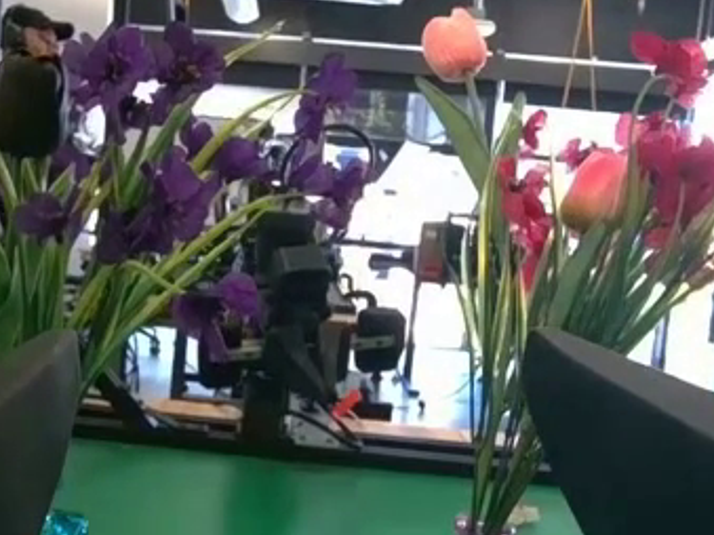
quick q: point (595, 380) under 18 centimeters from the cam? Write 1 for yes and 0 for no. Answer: 1
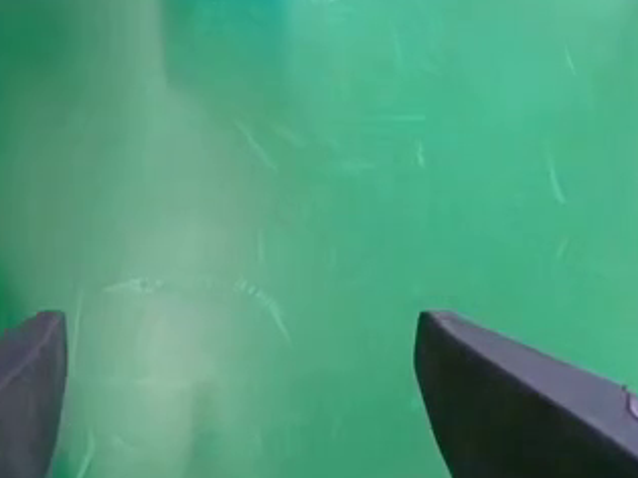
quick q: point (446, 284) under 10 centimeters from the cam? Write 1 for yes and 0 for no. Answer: 0
